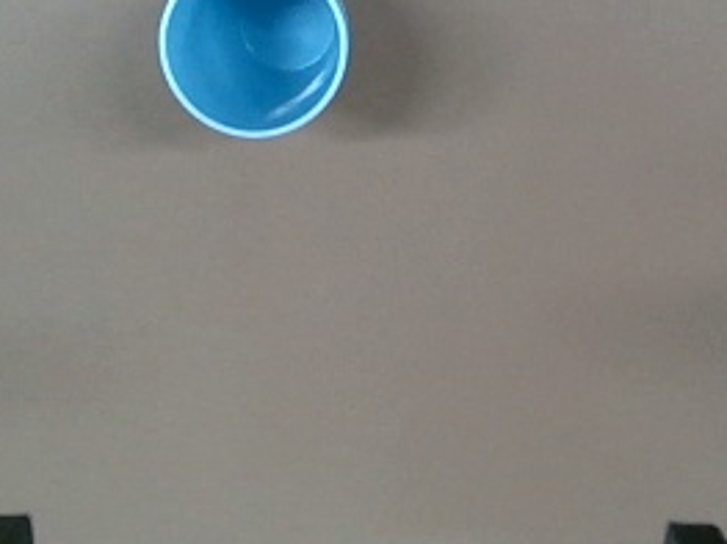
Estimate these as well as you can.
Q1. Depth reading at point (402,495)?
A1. 61.4 cm.

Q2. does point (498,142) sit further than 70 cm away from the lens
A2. No.

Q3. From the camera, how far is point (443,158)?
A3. 55.3 cm.

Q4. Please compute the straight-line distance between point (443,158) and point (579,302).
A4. 10.7 cm.

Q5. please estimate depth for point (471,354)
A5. 58.6 cm.

